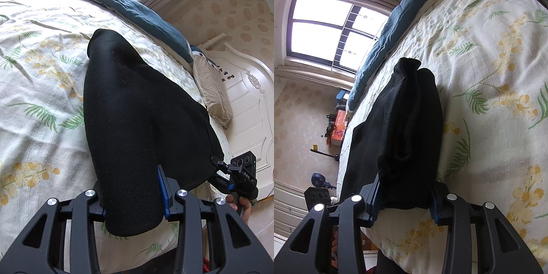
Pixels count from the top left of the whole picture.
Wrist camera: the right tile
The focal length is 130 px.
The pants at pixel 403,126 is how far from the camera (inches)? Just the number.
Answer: 4.1
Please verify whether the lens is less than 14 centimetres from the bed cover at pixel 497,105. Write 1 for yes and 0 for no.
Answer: 1
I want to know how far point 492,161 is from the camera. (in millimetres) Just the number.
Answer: 84
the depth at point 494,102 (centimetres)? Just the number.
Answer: 9.4
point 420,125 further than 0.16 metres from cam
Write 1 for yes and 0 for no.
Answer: 0
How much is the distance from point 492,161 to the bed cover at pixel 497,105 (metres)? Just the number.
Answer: 0.047
